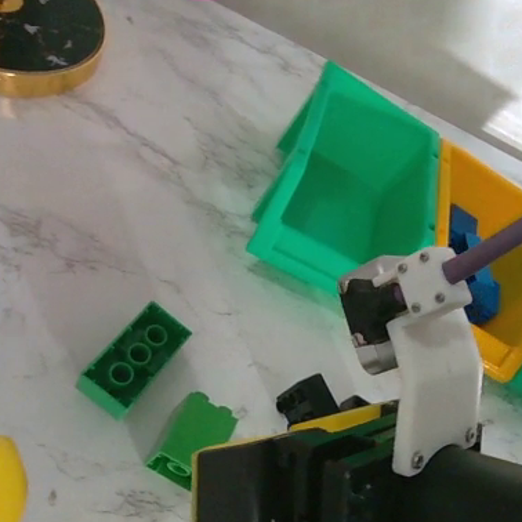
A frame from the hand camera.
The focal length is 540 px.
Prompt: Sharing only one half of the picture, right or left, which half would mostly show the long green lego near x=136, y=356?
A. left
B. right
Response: A.

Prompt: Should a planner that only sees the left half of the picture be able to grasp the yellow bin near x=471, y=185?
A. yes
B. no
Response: B.

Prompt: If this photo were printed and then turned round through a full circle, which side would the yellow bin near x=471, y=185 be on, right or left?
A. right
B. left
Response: A.

